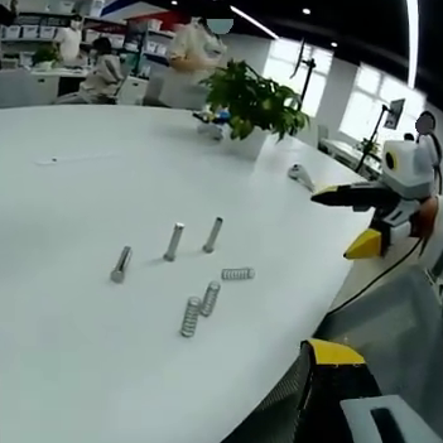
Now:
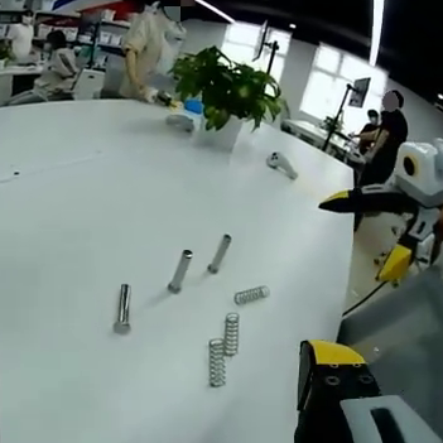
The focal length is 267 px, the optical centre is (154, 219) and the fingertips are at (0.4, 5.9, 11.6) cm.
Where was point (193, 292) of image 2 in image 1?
[185, 263]
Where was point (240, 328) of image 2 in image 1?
[219, 296]
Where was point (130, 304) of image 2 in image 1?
[129, 262]
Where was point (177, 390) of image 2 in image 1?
[151, 331]
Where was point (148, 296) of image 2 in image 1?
[145, 259]
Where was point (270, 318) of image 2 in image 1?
[251, 296]
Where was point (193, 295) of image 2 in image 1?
[184, 265]
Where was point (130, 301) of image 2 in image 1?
[129, 259]
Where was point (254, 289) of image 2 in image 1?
[241, 270]
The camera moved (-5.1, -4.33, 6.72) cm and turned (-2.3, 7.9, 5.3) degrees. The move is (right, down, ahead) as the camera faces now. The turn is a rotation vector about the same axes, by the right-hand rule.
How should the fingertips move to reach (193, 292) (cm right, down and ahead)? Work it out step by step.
Same point in image 1: (185, 263)
Lens distortion: small
Corrected for the turn = (185, 263) rotated by (2.3, -7.9, -5.3) degrees = (151, 250)
Disparity in x = 151 - 193 = -42 px
Pixels from centre = 151 - 154 = -3 px
Depth = (focal length · move right - pixels from centre · move ahead) / disparity = (267 · (-5.1) - (-3) · 6.72) / (-42) = (-1361.7 - (-20.16)) / (-42) = -1341.54 / (-42) = 31.9 cm
Right of the camera ≈ 4.9 cm
Down from the camera ≈ 9.0 cm
From the fingertips = (right, down, depth) - fingertips = (4.9, 9.0, 31.9) - (0.4, 5.9, 11.6) = (4.5, 3.1, 20.3) cm
Between the fingers? no
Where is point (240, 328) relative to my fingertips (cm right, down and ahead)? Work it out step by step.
Same point in image 1: (219, 296)
Lens distortion: too large to triangulate
Depth by eye ≈ 28.0 cm
Right of the camera ≈ 10.0 cm
Down from the camera ≈ 12.6 cm
From the fingertips = (right, down, depth) - fingertips = (10.0, 12.6, 28.0) - (0.4, 5.9, 11.6) = (9.6, 6.7, 16.4) cm
Between the fingers? no
